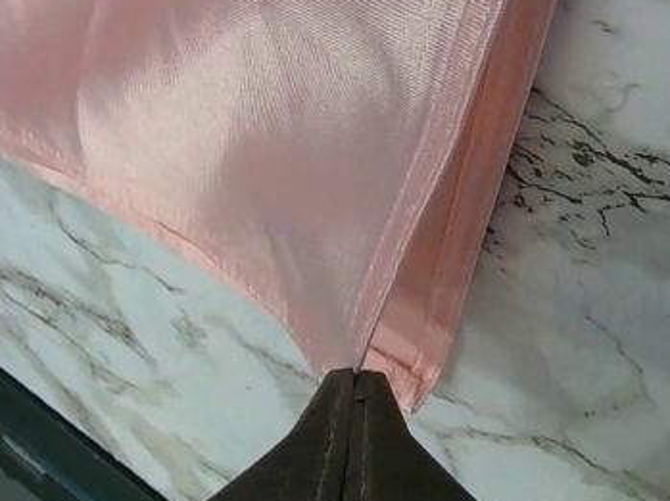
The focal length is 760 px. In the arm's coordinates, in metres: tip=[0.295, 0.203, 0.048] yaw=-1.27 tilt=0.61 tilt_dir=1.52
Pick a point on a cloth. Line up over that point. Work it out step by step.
Cloth: pixel (254, 35)
Spot straight below the gripper: (433, 307)
Offset right in the image ≈ -0.043 m
Offset up in the image ≈ 0.053 m
Image right, in the arm's axes = (cos(yaw), sin(yaw)) = (cos(-1.27), sin(-1.27)) = (0.296, -0.955)
Image up, in the arm's axes = (-sin(yaw), cos(yaw)) = (0.955, 0.296)
Move = offset right * image right + offset up * image up = -0.043 * (0.296, -0.955) + 0.053 * (0.955, 0.296) = (0.038, 0.057) m
Target = tip + move = (0.295, 0.203) + (0.038, 0.057) = (0.333, 0.260) m
Distance to move = sqrt(0.038^2 + 0.057^2) = 0.069 m
Lined up to begin with (within 0.02 m)? 0.069 >= 0.02, so no
